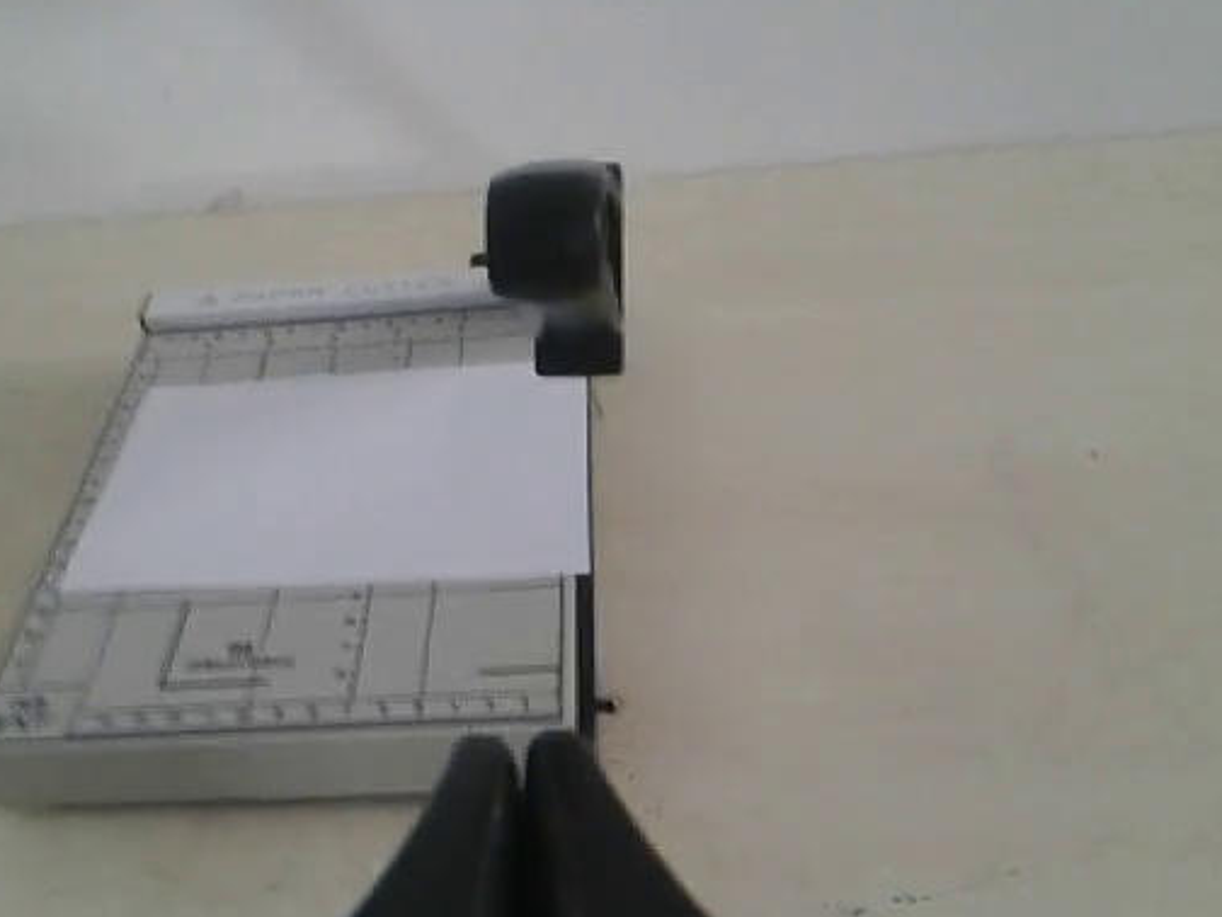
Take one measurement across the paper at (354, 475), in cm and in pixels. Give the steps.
Physical size ~ 16.4 cm
Edges: (108, 485), (588, 466)
Size in pixels = sqrt((588 - 108)**2 + (485 - 466)**2) = 480 px
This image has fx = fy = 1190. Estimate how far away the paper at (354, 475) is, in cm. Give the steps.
Distance = focal length * physical size / size in pixels = 1190 * 16.4 / 480 = 40.7 cm
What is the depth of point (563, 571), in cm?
36.1
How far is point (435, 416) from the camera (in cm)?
42.1
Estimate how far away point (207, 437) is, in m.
0.425
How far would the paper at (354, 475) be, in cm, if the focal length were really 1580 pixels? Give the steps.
Distance = focal length * physical size / size in pixels = 1580 * 16.4 / 480 = 54.0 cm
